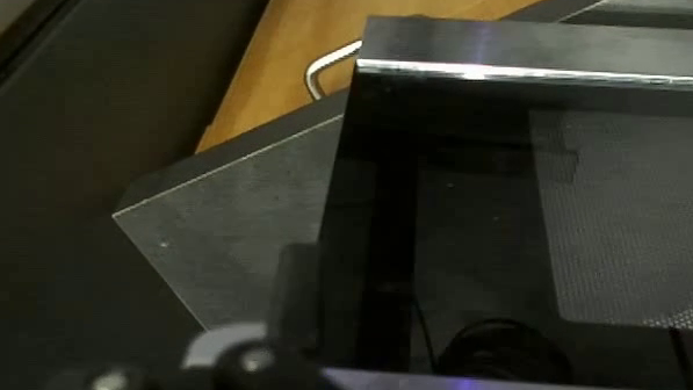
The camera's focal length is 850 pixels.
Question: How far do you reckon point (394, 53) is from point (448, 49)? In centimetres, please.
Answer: ~2.8 cm

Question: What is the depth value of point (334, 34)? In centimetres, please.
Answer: ~78.8 cm

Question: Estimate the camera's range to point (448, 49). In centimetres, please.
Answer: ~41.8 cm

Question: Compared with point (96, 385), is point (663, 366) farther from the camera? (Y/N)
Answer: Y

